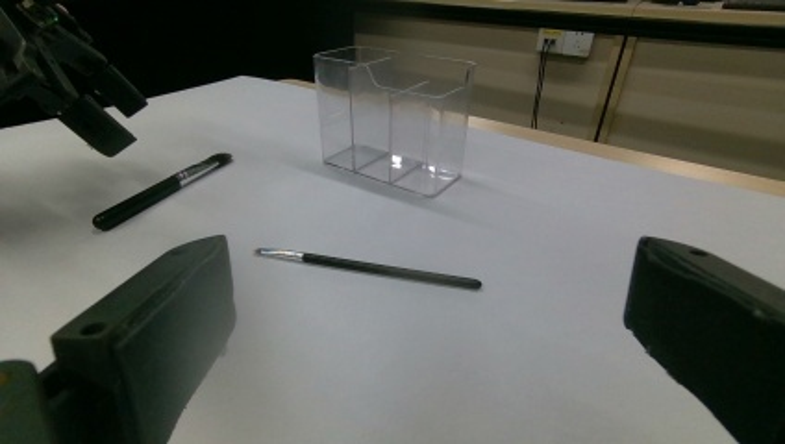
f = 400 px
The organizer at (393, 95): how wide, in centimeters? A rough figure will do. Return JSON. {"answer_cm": 13}
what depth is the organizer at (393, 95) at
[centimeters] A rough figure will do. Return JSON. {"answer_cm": 31}
